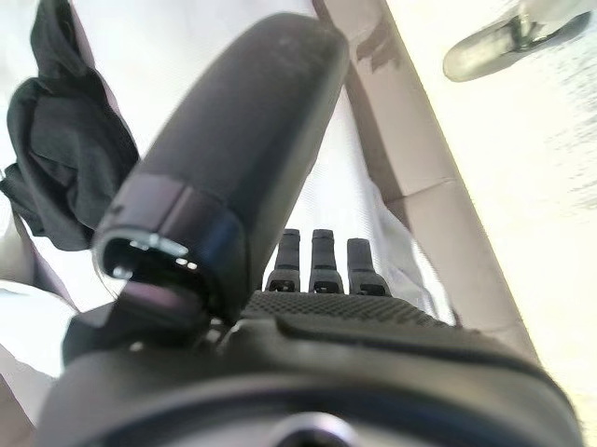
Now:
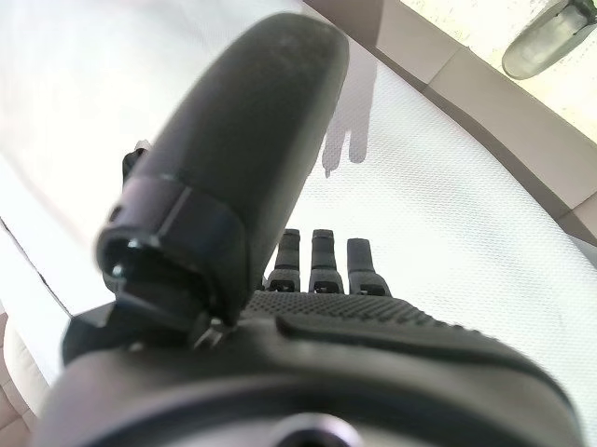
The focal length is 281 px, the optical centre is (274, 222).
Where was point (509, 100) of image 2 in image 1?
[404, 89]
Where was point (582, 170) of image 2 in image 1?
[428, 168]
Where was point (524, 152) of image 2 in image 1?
[395, 137]
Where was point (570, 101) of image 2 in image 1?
[478, 116]
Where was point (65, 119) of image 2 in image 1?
out of view
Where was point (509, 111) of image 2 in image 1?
[399, 99]
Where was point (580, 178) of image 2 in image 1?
[424, 173]
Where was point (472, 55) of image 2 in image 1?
[394, 36]
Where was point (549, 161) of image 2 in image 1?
[409, 152]
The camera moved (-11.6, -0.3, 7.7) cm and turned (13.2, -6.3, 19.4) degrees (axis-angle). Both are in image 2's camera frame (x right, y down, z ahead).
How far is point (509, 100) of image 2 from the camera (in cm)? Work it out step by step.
In image 1: (404, 89)
Lens distortion: small
With the camera's turn undone = (404, 89) rotated by (-13.2, 6.3, -19.4) degrees = (389, 119)
Shift in x = 389 − 509 = -120 px
Pixels from centre = 389 − 274 = 115 px
Depth = (focal length × move right − pixels from centre × move ahead) / shift = (281 × (-11.6) − 115 × 7.7) / (-120) = (-3259.6 − 885.5) / (-120) = -4145.1 / (-120) = 34.5 cm
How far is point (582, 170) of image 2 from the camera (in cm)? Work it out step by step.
In image 1: (428, 168)
Lens distortion: small
With the camera's turn undone = (428, 168) rotated by (-13.2, 6.3, -19.4) degrees = (446, 177)
Shift in x = 446 − 582 = -136 px
Pixels from centre = 446 − 274 = 172 px
Depth = (focal length × move right − pixels from centre × move ahead) / shift = (281 × (-11.6) − 172 × 7.7) / (-136) = (-3259.6 − 1324.4) / (-136) = -4584 / (-136) = 33.7 cm
